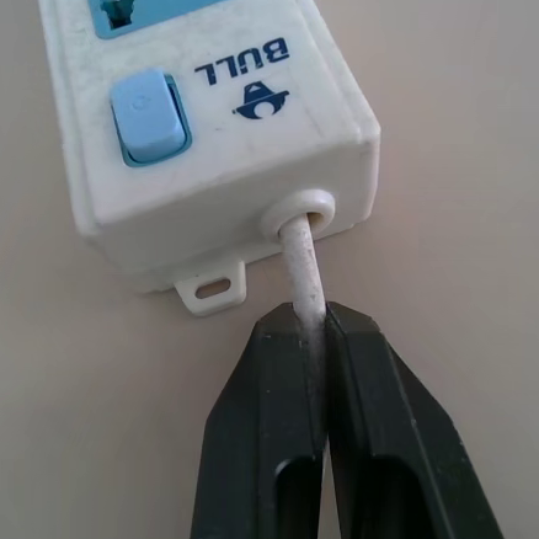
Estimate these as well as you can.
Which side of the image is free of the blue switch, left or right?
right

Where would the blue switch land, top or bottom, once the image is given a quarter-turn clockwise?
top

